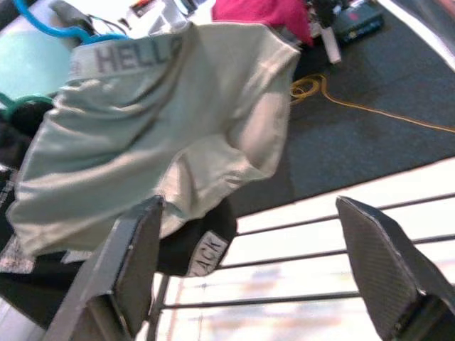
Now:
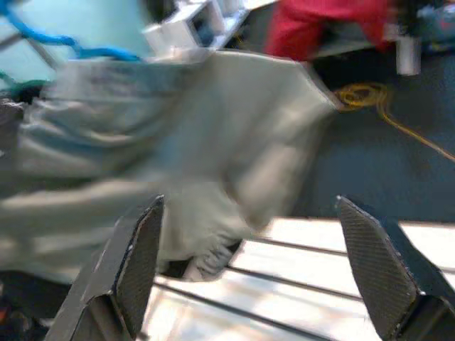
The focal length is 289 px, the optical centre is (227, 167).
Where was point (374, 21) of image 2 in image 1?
[298, 20]
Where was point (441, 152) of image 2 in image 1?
[385, 114]
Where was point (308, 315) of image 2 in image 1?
[320, 286]
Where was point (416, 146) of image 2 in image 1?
[364, 116]
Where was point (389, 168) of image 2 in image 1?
[349, 139]
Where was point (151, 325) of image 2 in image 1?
out of view
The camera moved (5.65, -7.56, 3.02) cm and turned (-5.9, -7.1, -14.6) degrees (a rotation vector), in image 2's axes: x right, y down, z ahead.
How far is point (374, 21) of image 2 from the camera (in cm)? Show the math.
Same point in image 1: (298, 20)
Lens distortion: small
Corrected for the turn = (298, 20) rotated by (5.9, 7.1, 14.6) degrees = (386, 3)
Parallax in y = 3 - 21 = -18 px
Pixels from centre = 3 - 167 = -164 px
Depth = (focal length * move down - pixels from centre * move ahead) / parallax = (289 * (-7.56) - (-164) * 3.02) / (-18) = (-2184.84 - (-495.28)) / (-18) = -1689.56 / (-18) = 93.9 cm
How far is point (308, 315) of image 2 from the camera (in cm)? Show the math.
Same point in image 1: (320, 286)
Lens distortion: small
Corrected for the turn = (320, 286) rotated by (5.9, 7.1, 14.6) degrees = (326, 281)
Parallax in y = 281 - 315 = -34 px
Pixels from centre = 281 - 167 = 114 px
Depth = (focal length * move down - pixels from centre * move ahead) / parallax = (289 * (-7.56) - 114 * 3.02) / (-34) = (-2184.84 - 344.28) / (-34) = -2529.12 / (-34) = 74.4 cm
